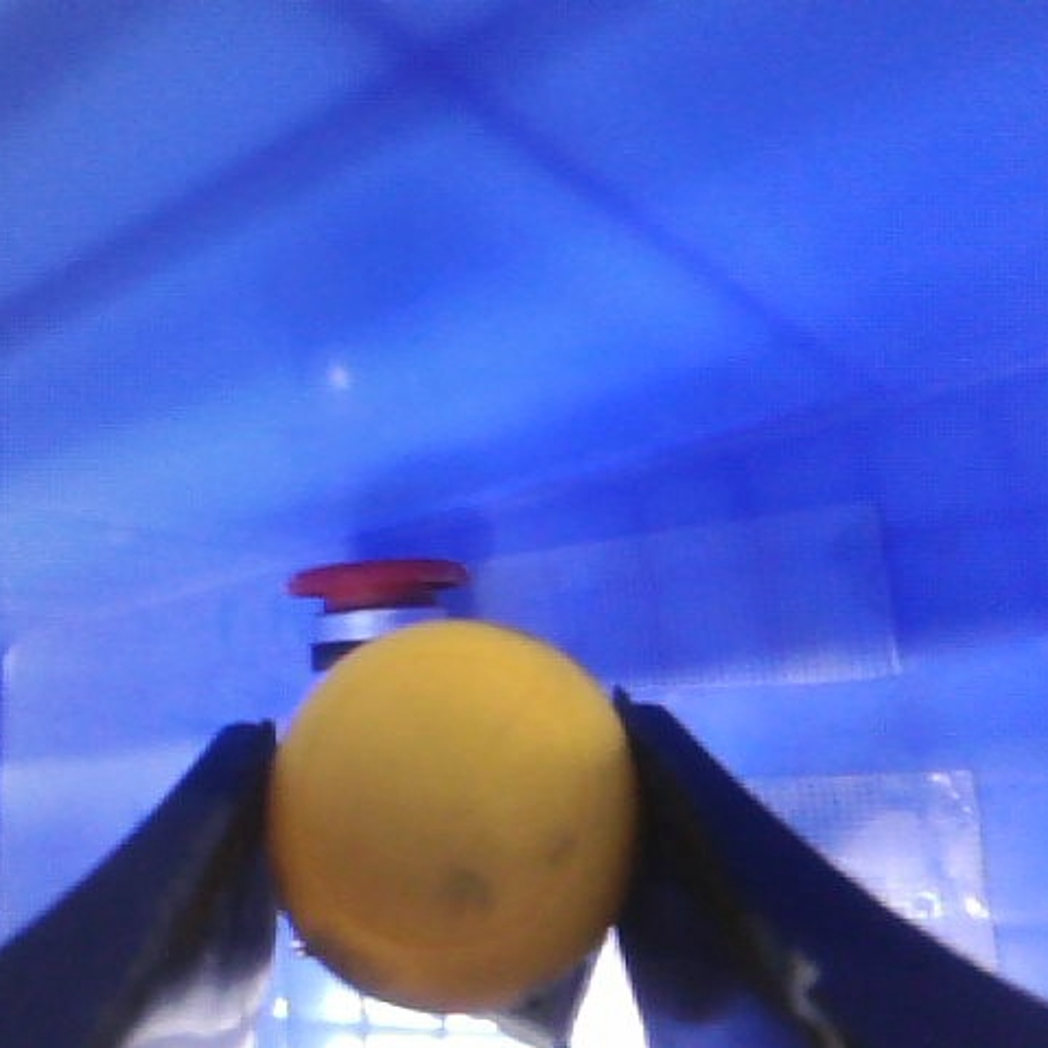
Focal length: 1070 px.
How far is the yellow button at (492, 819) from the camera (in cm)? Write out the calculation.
Real size ≈ 3.5 cm
Endpoints: (272, 802), (634, 830)
Size in the image = √((634 − 272)² + (830 − 802)²) = 363 px
Distance = focal length × real size / size in the image = 1070 × 3.5 / 363 = 10.3 cm
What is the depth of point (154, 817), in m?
0.09
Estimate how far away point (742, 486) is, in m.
0.20
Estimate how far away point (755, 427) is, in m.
0.20
